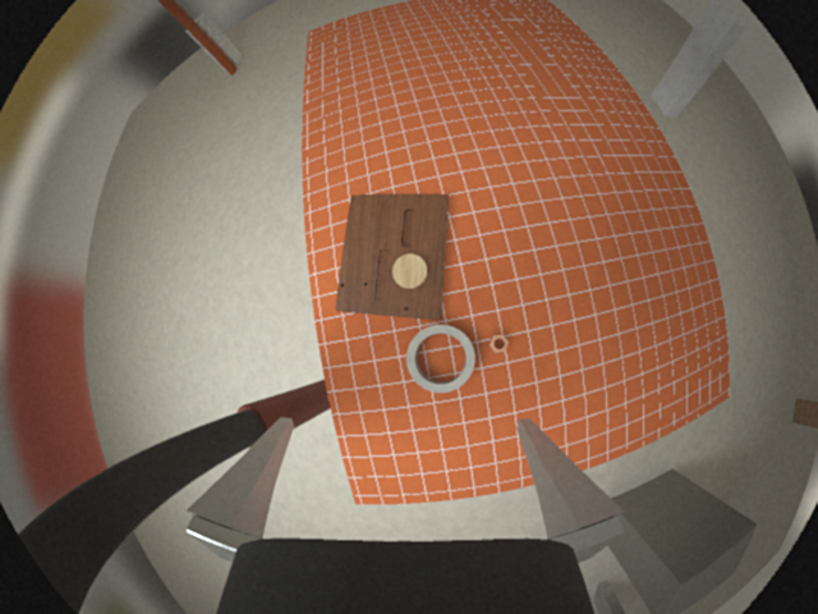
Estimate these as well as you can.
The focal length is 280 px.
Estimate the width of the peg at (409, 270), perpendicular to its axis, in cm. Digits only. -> 5
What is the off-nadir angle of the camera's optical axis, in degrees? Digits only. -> 11
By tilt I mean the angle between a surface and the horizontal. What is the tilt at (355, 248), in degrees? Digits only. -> 0
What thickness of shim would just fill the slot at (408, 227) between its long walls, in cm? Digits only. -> 2
